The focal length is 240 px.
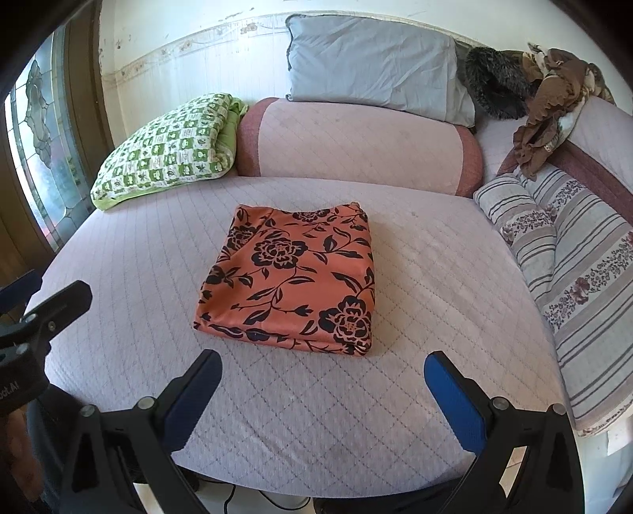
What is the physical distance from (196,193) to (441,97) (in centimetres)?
82.2

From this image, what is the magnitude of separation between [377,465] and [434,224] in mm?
495

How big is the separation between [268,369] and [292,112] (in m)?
0.690

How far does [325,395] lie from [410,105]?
827 mm

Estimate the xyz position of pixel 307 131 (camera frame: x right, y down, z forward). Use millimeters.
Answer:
(-37, -414, 622)

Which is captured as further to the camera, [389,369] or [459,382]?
[389,369]

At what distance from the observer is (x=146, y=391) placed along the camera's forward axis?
0.235 m

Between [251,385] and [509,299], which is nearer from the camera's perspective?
[251,385]

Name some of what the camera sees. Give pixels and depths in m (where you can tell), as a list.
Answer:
- grey pillow [375,63]
- striped floral cushion [573,269]
- green checked pillow [166,146]: 0.507 m
- pink bolster [355,142]: 0.629 m
- crumpled brown garment [549,103]
- quilted lilac bed cover [434,297]: 0.365 m

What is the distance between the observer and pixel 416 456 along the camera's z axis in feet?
0.669

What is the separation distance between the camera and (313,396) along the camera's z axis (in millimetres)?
256

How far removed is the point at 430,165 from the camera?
0.640m

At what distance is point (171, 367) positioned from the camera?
0.873 feet

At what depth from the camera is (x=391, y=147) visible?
627 mm

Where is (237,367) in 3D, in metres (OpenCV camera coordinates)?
(-0.101, 0.115, 0.274)

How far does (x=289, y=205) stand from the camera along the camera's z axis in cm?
54.2

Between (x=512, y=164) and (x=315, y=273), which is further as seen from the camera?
(x=512, y=164)

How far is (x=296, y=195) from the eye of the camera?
0.579 meters
